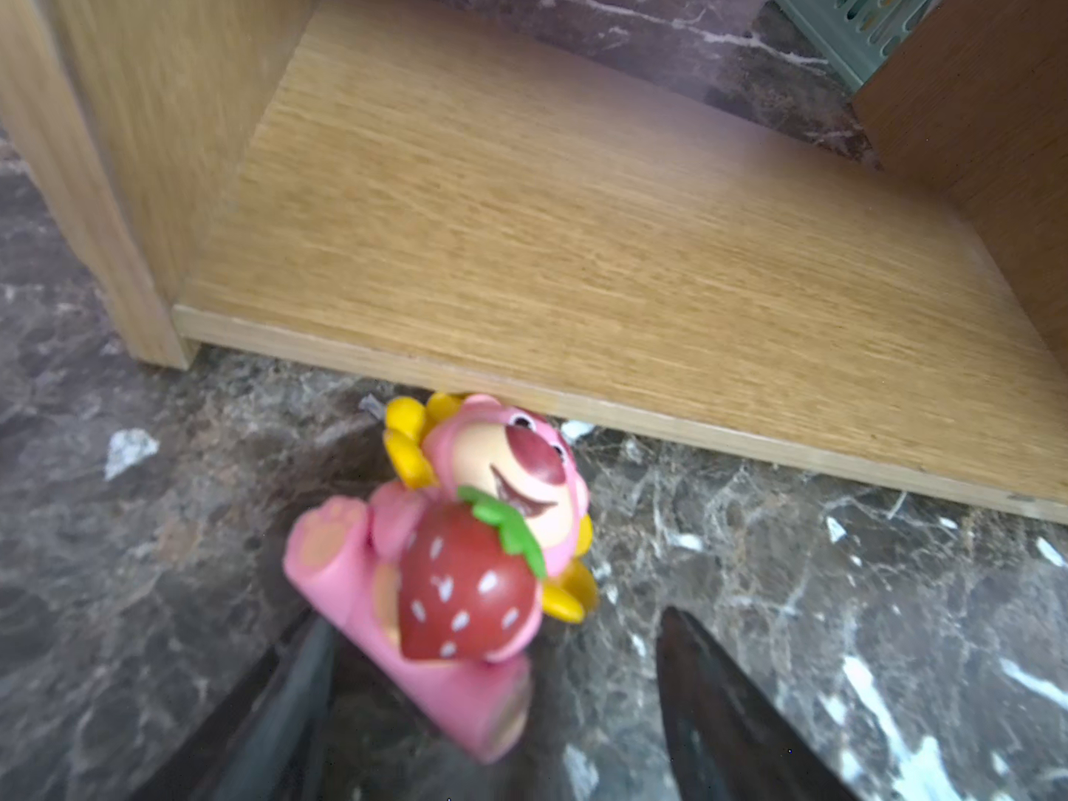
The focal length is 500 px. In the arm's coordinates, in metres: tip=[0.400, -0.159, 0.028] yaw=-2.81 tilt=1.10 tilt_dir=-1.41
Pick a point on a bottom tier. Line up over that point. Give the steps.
Bottom tier: pixel (568, 222)
Where the gripper would land: (495, 636)
Error right in the picture ≈ 0.019 m
Error up in the picture ≈ 0.104 m
Picture right, in the arm's axes = (cos(yaw), sin(yaw)) = (cos(-2.81), sin(-2.81)) = (-0.946, -0.326)
Picture up, in the arm's axes = (-sin(yaw), cos(yaw)) = (0.326, -0.946)
Move = error right × picture right + error up × picture up = 0.019 × (-0.946, -0.326) + 0.104 × (0.326, -0.946) = (0.016, -0.105) m
New position = tip + move = (0.400, -0.159) + (0.016, -0.105) = (0.416, -0.264) m
Length of the move = √(0.016² + (-0.105)²) = 0.106 m
Lined up already (within 0.02 m)? 0.106 ≥ 0.02, so no
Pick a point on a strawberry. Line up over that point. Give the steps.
Strawberry: pixel (453, 551)
Where the gripper would land: (495, 636)
Error right in the picture ≈ -0.017 m
Error up in the picture ≈ 0.007 m
Picture right, in the arm's axes = (cos(yaw), sin(yaw)) = (cos(-2.81), sin(-2.81)) = (-0.946, -0.326)
Picture up, in the arm's axes = (-sin(yaw), cos(yaw)) = (0.326, -0.946)
Move = error right × picture right + error up × picture up = -0.017 × (-0.946, -0.326) + 0.007 × (0.326, -0.946) = (0.018, -0.001) m
New position = tip + move = (0.400, -0.159) + (0.018, -0.001) = (0.418, -0.160) m
Length of the move = √(0.018² + (-0.001)²) = 0.018 m
Lined up already (within 0.02 m)? 0.018 < 0.02, so yes
